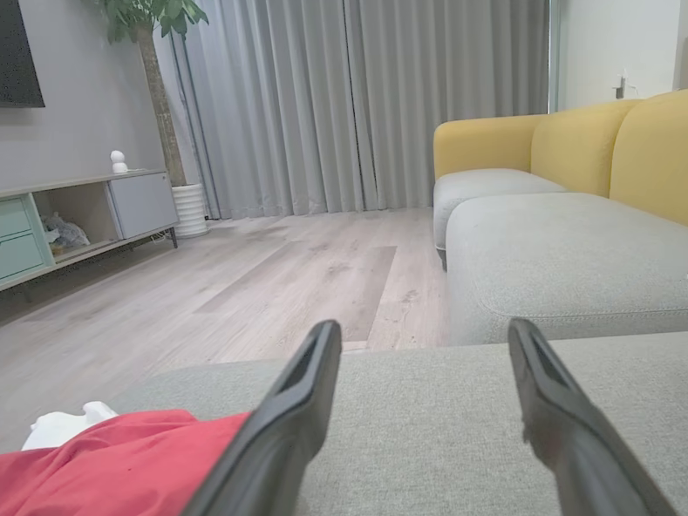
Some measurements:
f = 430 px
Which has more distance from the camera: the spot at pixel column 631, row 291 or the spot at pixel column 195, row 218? spot at pixel column 195, row 218
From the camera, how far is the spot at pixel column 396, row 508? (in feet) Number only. 0.7
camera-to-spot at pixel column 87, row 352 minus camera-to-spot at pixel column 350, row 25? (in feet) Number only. -6.5
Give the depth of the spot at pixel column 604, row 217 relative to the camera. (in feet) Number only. 3.1
